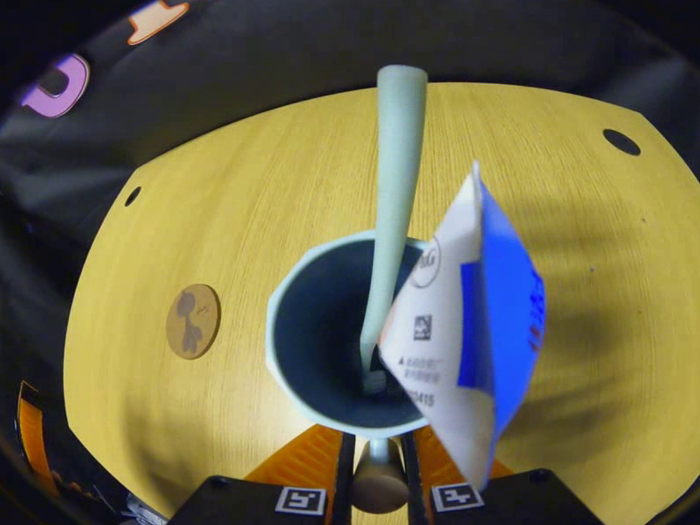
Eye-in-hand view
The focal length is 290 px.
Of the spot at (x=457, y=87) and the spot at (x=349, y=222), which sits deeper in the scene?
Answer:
the spot at (x=457, y=87)
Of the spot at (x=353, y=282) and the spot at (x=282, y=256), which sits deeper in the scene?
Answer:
the spot at (x=282, y=256)
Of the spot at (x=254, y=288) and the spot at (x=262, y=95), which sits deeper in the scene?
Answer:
the spot at (x=262, y=95)
